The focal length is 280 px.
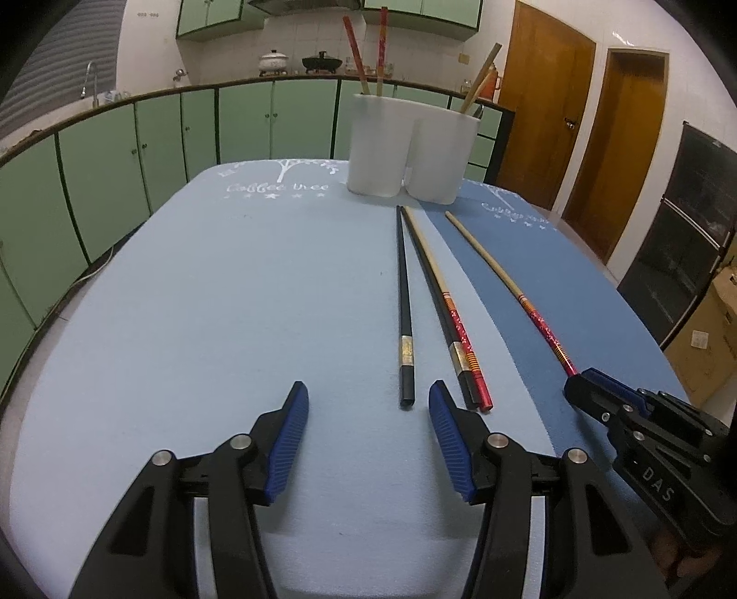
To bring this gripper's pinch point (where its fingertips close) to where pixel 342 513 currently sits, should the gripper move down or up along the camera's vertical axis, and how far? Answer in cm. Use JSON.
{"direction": "down", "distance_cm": 4.2}

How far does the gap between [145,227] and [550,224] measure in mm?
553

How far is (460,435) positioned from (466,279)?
0.513 feet

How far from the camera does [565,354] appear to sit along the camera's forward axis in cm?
16.6

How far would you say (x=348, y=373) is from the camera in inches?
5.46

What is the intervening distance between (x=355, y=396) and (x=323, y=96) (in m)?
1.991

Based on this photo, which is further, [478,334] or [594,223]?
[594,223]

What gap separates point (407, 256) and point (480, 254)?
3.08 inches

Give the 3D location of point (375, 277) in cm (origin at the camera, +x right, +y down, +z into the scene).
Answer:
(0.5, -2.6, 19.9)

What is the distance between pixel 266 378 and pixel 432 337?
95mm

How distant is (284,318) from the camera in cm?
16.0

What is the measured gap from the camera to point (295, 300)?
0.171 meters

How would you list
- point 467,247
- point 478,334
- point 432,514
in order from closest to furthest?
1. point 432,514
2. point 478,334
3. point 467,247

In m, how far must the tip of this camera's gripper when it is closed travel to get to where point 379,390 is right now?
0.007

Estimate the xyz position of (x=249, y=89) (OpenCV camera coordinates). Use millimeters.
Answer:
(-831, -1569, 1375)

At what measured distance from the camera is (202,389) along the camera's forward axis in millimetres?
118

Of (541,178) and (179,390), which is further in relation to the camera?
(541,178)

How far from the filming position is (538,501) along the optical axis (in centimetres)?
9.2

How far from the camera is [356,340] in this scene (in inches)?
6.10

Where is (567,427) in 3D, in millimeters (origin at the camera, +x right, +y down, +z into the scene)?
(115, 66, 123)

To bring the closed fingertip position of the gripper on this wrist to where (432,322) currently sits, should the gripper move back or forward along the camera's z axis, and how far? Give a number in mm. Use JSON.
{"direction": "forward", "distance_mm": 42}

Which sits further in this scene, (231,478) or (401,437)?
(401,437)

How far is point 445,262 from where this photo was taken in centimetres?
22.6

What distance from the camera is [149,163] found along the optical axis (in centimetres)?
102.1

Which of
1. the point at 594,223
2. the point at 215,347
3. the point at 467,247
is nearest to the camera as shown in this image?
the point at 215,347

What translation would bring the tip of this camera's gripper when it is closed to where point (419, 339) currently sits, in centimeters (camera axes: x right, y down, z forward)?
(3.0, -2.0, 3.1)

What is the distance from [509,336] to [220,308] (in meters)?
0.188
